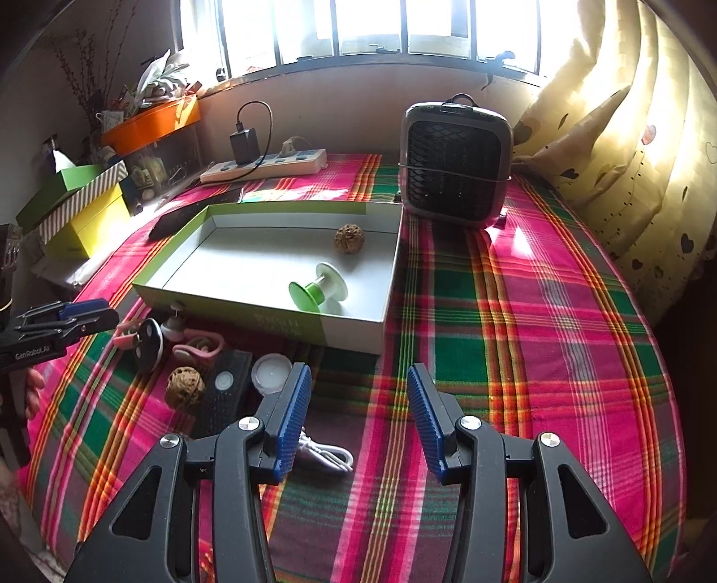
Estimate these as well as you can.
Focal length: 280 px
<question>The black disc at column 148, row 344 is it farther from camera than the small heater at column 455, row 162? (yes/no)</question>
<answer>no</answer>
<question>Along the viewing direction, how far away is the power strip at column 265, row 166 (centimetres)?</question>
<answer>roughly 43.0cm</answer>
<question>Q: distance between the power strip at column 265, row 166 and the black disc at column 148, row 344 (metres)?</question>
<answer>roughly 0.376m</answer>
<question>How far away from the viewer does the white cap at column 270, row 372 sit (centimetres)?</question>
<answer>roughly 15.8cm</answer>
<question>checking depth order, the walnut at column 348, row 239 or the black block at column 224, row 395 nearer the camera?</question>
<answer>the black block</answer>
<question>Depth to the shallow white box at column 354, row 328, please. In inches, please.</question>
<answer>roughly 6.5in</answer>
